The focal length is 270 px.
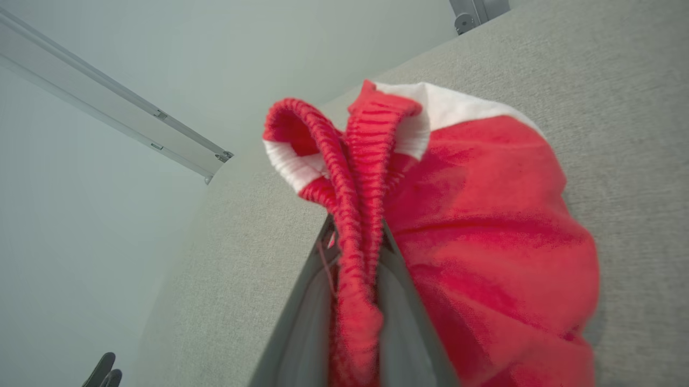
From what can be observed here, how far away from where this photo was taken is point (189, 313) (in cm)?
33.9

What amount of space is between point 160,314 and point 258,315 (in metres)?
0.247

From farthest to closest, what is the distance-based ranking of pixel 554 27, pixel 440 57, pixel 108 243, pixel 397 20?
pixel 108 243 > pixel 397 20 > pixel 440 57 > pixel 554 27

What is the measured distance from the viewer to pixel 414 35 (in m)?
0.576

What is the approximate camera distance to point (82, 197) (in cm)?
74.5

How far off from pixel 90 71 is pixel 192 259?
84.1 cm

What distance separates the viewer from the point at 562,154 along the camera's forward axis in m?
0.160

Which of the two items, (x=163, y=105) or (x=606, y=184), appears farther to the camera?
(x=163, y=105)

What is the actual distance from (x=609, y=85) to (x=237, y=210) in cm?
40.5

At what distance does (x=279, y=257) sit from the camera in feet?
0.895

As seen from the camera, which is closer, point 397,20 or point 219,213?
point 219,213

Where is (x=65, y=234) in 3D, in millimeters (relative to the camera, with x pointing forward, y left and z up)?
(694, 760, -115)

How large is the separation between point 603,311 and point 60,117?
1129mm

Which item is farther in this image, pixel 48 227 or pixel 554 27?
pixel 48 227

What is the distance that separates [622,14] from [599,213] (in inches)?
6.79

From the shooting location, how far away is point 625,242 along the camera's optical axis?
124 millimetres

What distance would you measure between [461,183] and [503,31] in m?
0.232

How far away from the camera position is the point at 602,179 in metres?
0.142

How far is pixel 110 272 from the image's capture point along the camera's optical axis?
2.481 ft

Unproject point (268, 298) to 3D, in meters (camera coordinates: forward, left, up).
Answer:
(0.256, 0.072, -0.103)

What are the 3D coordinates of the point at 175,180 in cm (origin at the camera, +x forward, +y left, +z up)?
(96.9, 61.5, 4.2)

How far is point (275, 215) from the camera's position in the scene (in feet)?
1.033

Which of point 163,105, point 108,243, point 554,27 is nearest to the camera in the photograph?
point 554,27
